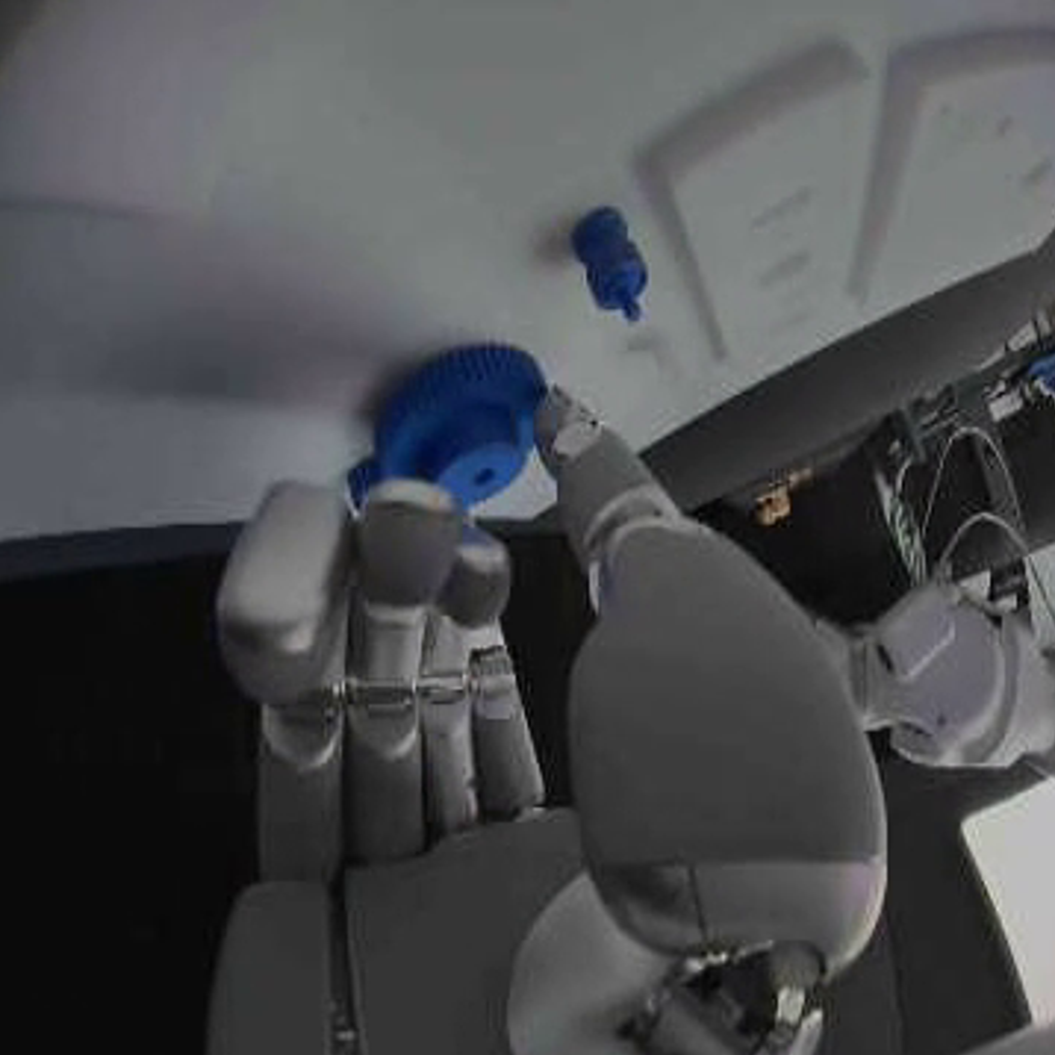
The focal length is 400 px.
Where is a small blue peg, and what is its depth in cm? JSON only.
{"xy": [614, 254], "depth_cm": 7.7}
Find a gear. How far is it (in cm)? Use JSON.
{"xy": [461, 434], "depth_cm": 11.5}
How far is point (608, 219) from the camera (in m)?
0.076
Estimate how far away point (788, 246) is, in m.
0.092
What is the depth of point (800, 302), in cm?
12.6
